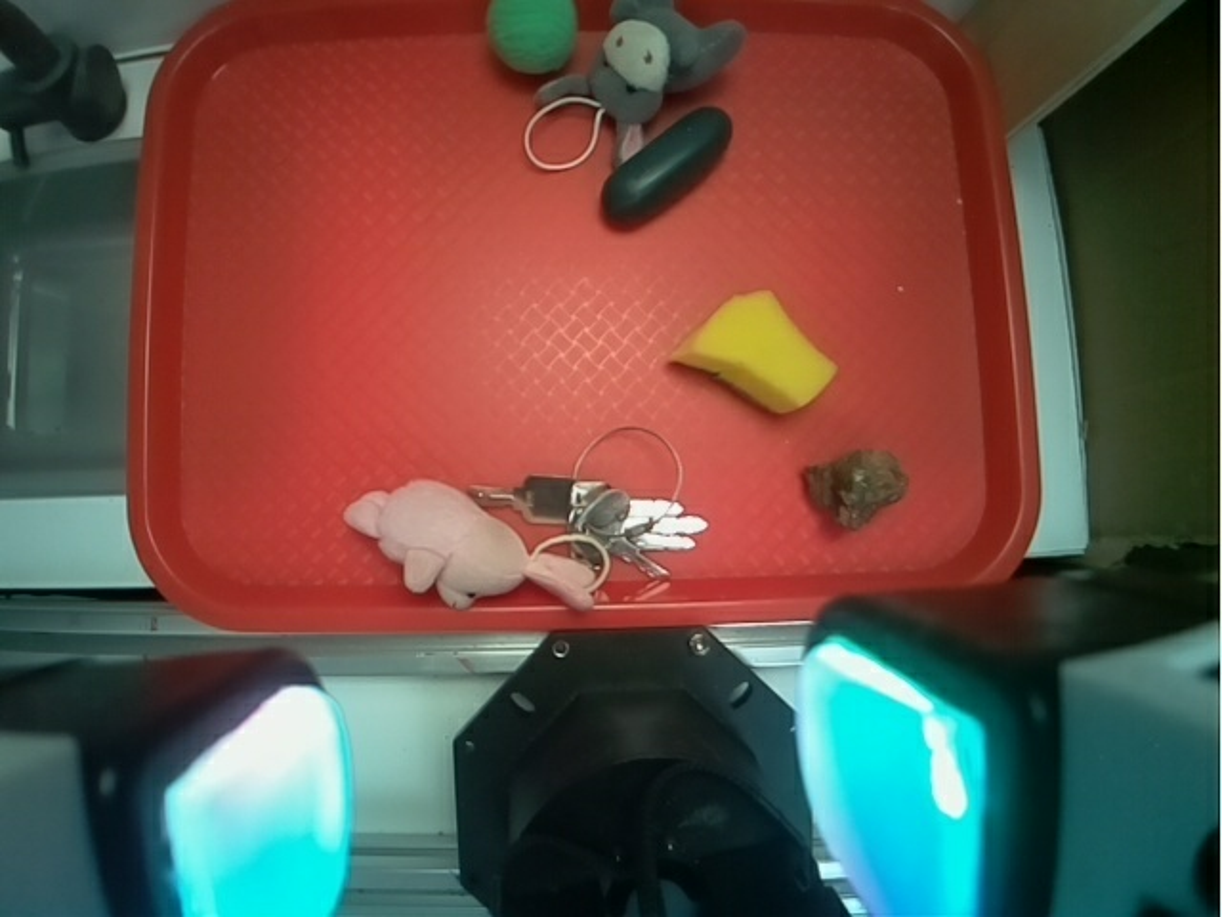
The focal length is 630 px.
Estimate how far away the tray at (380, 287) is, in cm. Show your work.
Real size ≈ 42.4 cm
Opposite edges: (132, 316), (1024, 316)
Size in pixels = 1024 − 132 = 892 px
Depth = focal length × real size / size in pixels = 630 × 42.4 / 892 = 29.9 cm
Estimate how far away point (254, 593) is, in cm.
28.6
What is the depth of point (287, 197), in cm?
30.2
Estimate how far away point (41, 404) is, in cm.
30.5
